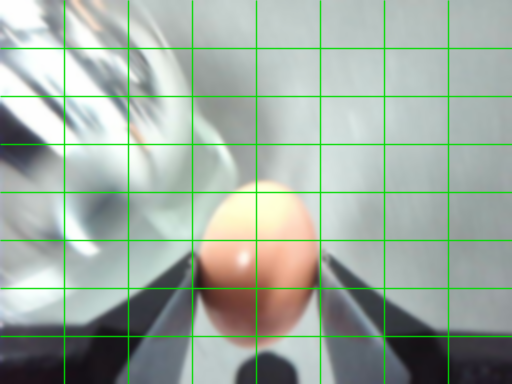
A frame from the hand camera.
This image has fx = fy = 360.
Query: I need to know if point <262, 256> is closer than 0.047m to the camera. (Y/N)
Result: N.
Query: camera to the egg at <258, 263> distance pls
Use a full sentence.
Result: The scene depth at the egg at <258, 263> is 0.107m.
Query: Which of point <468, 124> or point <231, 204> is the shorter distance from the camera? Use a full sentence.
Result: Between point <468, 124> and point <231, 204>, the one that comes first in depth is point <231, 204>.
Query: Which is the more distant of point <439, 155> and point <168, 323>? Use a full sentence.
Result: Of the pair point <439, 155> and point <168, 323>, the one farther out is point <439, 155>.
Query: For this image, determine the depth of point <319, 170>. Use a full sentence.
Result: The distance from the camera to point <319, 170> is 0.352m.
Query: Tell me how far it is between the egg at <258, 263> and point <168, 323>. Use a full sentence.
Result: From the egg at <258, 263> to point <168, 323> it is 0.029m.
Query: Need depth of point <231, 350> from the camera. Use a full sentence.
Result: From the lens, point <231, 350> is about 0.300m away.
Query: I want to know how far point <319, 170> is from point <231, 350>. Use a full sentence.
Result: distance from point <319, 170> to point <231, 350> is roughly 0.180m
